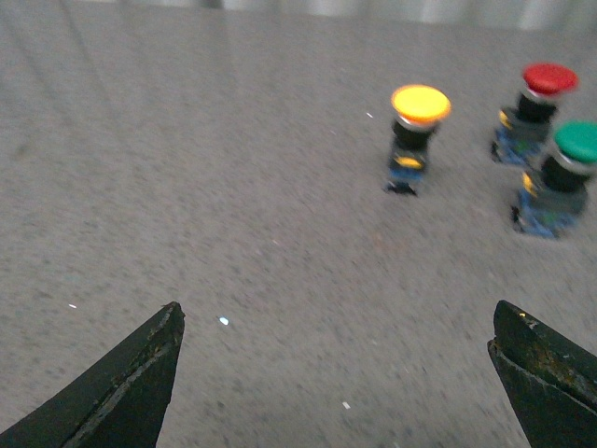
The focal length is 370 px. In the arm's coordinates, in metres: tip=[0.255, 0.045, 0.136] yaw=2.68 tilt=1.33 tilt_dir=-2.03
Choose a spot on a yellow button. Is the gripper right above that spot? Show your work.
Yellow button: pixel (415, 135)
Where the gripper would land: (316, 437)
Gap right in the image ~ 0.072 m
Gap up in the image ~ 0.172 m
Image right, in the arm's axes = (cos(yaw), sin(yaw)) = (cos(2.68), sin(2.68)) = (-0.895, 0.445)
Image up, in the arm's axes = (-sin(yaw), cos(yaw)) = (-0.445, -0.895)
Move = gap right * image right + gap up * image up = 0.072 * (-0.895, 0.445) + 0.172 * (-0.445, -0.895) = (-0.141, -0.122) m
Target = tip + move = (0.255, 0.045) + (-0.141, -0.122) = (0.114, -0.077) m
Distance to move = sqrt((-0.141)**2 + (-0.122)**2) = 0.186 m
Lined up (within 0.02 m)? 0.186 >= 0.02, so no
